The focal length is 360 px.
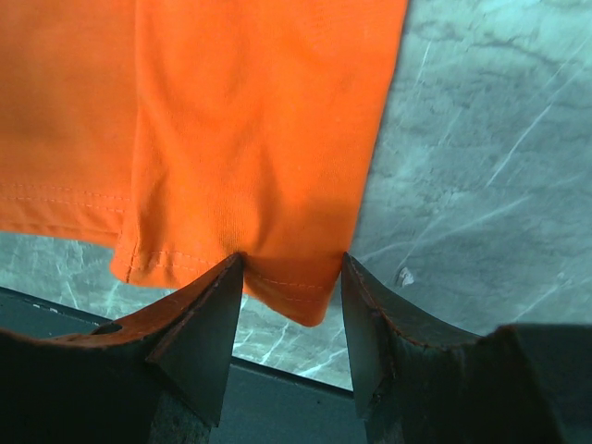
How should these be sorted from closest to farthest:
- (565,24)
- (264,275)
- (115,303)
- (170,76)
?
(565,24) → (170,76) → (264,275) → (115,303)

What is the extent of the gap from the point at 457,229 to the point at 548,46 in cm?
6.5

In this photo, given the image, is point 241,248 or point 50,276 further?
point 50,276

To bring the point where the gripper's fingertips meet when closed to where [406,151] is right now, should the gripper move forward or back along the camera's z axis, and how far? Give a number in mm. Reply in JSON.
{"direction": "back", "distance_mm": 18}

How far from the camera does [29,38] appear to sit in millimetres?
138

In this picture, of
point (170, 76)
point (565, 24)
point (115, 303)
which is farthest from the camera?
point (115, 303)

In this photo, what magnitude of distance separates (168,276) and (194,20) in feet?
0.333

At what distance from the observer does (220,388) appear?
0.373 ft

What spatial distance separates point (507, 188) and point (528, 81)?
36 millimetres

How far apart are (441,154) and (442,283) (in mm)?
54

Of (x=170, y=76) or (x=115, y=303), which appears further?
(x=115, y=303)

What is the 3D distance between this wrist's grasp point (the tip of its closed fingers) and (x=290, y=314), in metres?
0.025

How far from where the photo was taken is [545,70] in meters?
0.112

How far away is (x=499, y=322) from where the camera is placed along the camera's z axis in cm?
15.1

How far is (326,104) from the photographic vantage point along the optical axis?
4.92 inches

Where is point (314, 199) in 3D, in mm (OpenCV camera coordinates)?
(4, -8, 139)

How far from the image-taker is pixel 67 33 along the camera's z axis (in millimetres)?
135

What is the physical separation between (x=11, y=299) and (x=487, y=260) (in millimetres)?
253

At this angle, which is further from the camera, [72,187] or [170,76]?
[72,187]

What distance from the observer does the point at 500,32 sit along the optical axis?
11.1 cm

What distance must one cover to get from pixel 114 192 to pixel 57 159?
0.094 feet

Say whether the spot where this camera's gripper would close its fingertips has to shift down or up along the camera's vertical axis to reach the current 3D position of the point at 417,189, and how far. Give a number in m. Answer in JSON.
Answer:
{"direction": "up", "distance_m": 0.030}

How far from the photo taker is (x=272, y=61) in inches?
4.83

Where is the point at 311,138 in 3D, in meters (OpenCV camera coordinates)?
(0.003, -0.029, 0.130)

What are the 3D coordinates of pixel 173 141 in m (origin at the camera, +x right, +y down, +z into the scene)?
(-0.049, -0.030, 0.138)

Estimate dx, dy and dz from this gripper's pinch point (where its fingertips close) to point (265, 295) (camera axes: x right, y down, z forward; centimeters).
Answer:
(-1.1, 1.4, 0.7)

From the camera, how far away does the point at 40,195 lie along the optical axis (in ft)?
0.533
